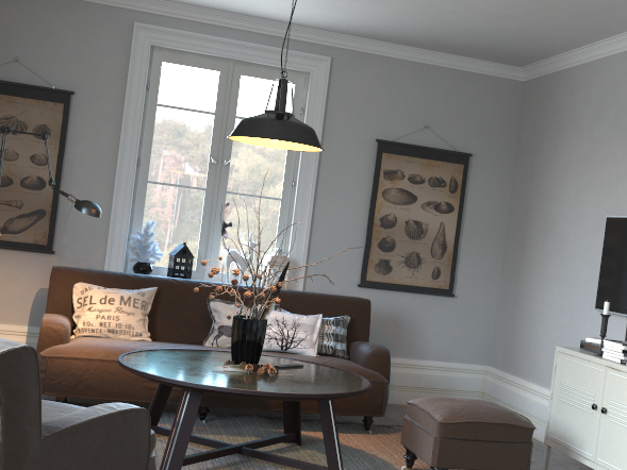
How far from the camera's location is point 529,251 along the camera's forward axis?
701 centimetres

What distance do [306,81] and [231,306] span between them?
195 centimetres

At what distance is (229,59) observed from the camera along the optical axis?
6.98 m

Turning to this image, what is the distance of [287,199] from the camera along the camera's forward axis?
23.3 ft

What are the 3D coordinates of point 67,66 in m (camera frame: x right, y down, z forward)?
(-1.70, -1.17, 6.71)

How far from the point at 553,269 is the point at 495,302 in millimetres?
939

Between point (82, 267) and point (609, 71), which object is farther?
point (82, 267)

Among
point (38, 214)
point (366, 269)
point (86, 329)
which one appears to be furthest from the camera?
point (366, 269)

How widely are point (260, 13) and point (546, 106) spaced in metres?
2.23

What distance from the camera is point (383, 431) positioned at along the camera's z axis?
20.0 feet

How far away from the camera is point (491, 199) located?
743 centimetres

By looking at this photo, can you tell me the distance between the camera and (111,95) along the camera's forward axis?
267 inches

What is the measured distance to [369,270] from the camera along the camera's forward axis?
720cm

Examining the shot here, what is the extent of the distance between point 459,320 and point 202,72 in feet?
8.96

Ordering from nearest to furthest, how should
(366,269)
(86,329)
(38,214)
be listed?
1. (86,329)
2. (38,214)
3. (366,269)

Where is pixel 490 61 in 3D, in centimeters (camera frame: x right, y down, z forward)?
(138, -136, 730)

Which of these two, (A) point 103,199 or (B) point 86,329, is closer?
(B) point 86,329

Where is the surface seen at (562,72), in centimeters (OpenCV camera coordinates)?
(183, -119, 683)

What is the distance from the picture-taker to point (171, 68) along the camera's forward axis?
691 cm

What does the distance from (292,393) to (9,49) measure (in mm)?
3634

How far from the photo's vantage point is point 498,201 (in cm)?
745

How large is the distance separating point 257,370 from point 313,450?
78cm
